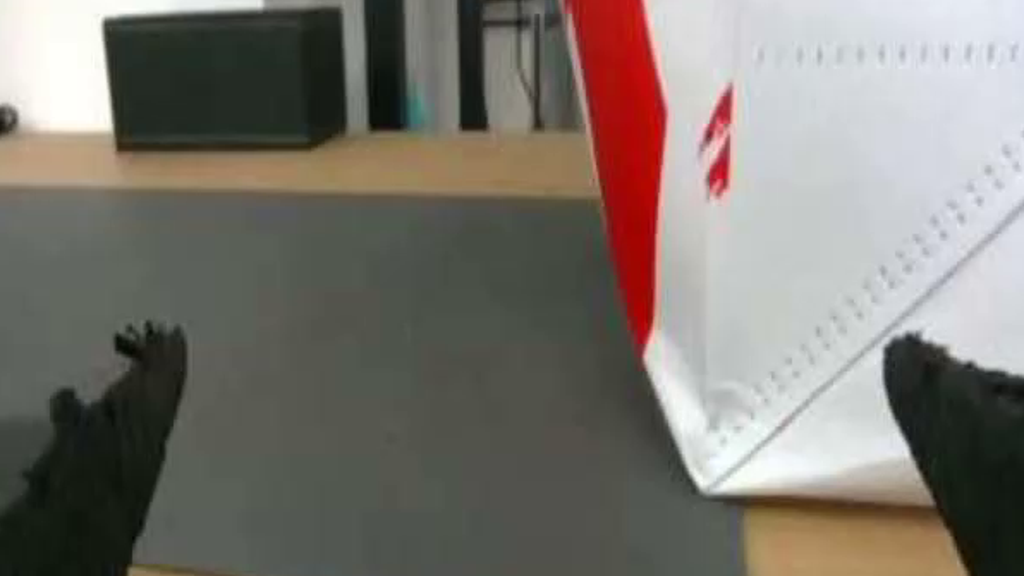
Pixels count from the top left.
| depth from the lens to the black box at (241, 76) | 77.5cm. |
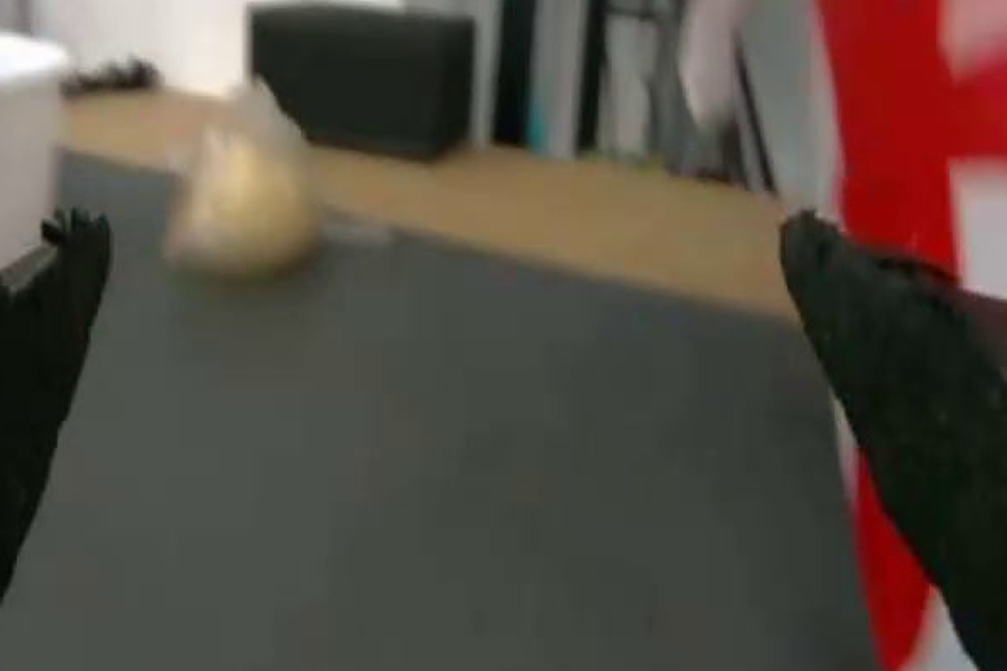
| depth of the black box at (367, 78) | 76.2cm. |
